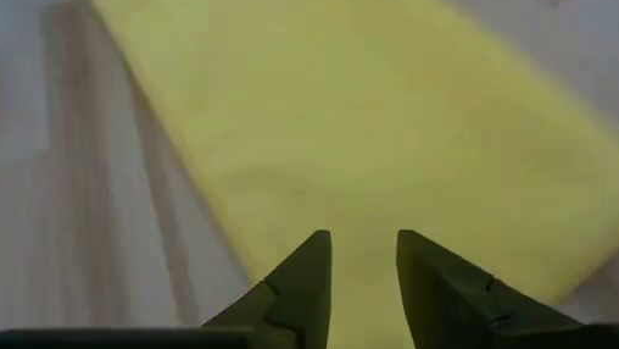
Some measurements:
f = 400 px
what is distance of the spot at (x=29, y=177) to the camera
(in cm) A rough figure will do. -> That's 18 cm.
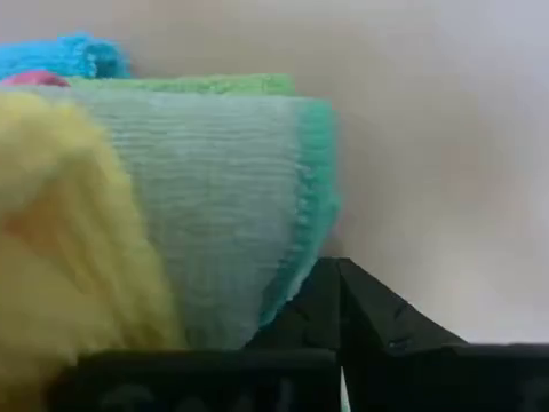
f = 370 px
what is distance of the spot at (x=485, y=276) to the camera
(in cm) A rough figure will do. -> That's 11 cm.
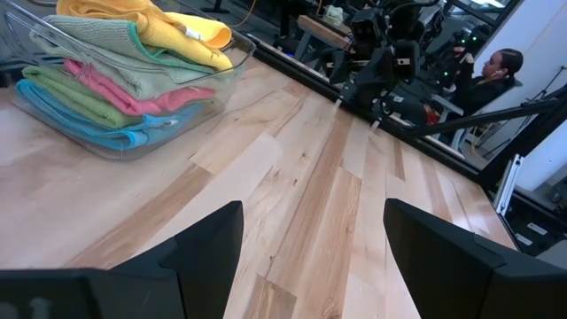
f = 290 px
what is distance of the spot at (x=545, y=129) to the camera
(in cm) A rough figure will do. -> That's 62 cm.
